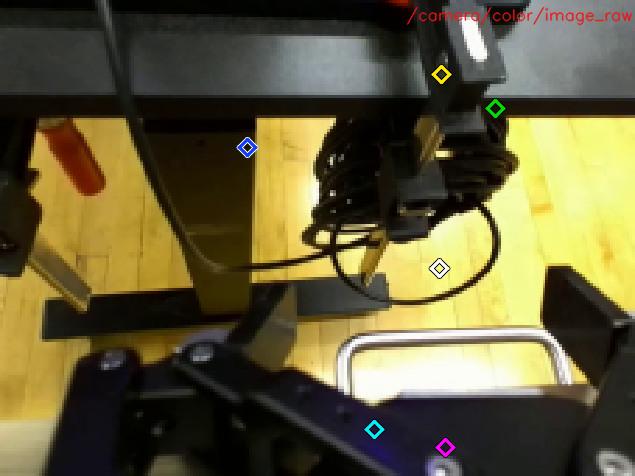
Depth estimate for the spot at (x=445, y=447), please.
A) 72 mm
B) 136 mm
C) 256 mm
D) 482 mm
A
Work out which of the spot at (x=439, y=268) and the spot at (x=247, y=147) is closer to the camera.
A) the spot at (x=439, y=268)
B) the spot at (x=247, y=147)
B
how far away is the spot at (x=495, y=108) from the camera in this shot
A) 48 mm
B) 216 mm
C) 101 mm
B
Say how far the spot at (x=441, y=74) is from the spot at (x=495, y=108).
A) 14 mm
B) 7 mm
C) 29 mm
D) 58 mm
D
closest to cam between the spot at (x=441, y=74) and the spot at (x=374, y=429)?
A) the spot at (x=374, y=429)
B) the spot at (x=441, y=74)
A
